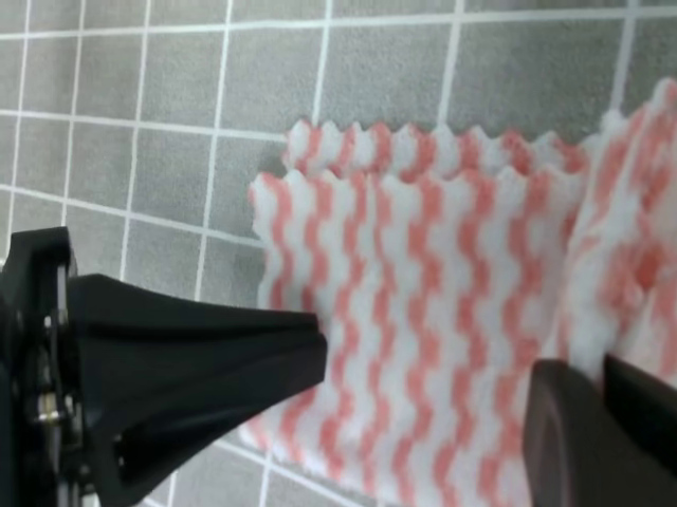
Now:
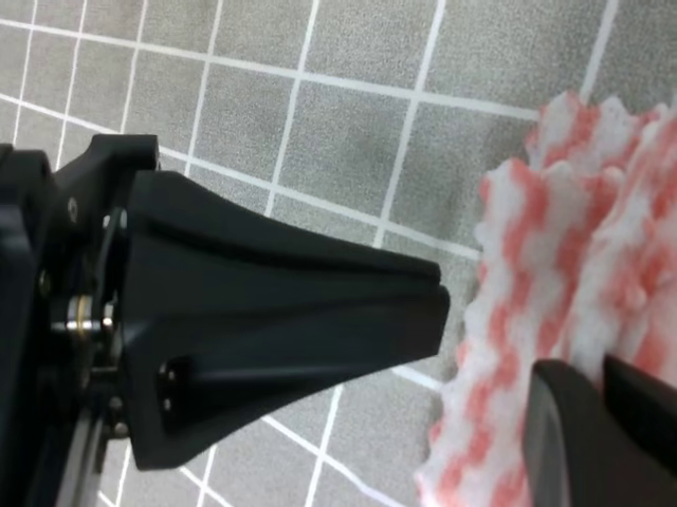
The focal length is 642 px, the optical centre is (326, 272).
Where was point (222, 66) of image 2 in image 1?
[80, 120]
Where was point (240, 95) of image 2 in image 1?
[95, 142]
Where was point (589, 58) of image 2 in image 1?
[314, 94]
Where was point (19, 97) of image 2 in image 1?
out of view
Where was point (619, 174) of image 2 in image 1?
[336, 174]
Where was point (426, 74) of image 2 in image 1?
[219, 114]
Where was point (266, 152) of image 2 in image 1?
[117, 185]
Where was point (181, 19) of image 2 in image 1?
[47, 86]
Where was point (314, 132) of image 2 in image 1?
[149, 165]
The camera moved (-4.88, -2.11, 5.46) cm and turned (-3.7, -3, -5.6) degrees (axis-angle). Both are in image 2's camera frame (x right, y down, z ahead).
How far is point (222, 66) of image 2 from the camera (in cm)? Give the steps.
In image 1: (80, 120)
Lens distortion: small
Without the rotation = (80, 120) rotated by (3.7, 3, 5.6) degrees = (132, 57)
Shift in x = 132 − 222 = -90 px
Pixels from centre = 132 − 326 = -194 px
Depth = (focal length × move right − pixels from centre × move ahead) / shift = (642 × (-4.88) − (-194) × 5.46) / (-90) = (-3132.96 − (-1059.24)) / (-90) = -2073.72 / (-90) = 23.0 cm
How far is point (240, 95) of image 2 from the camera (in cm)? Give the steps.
In image 1: (95, 142)
Lens distortion: small
Without the rotation = (95, 142) rotated by (3.7, 3, 5.6) degrees = (145, 80)
Shift in x = 145 − 240 = -95 px
Pixels from centre = 145 − 326 = -181 px
Depth = (focal length × move right − pixels from centre × move ahead) / shift = (642 × (-4.88) − (-181) × 5.46) / (-95) = (-3132.96 − (-988.26)) / (-95) = -2144.7 / (-95) = 22.6 cm
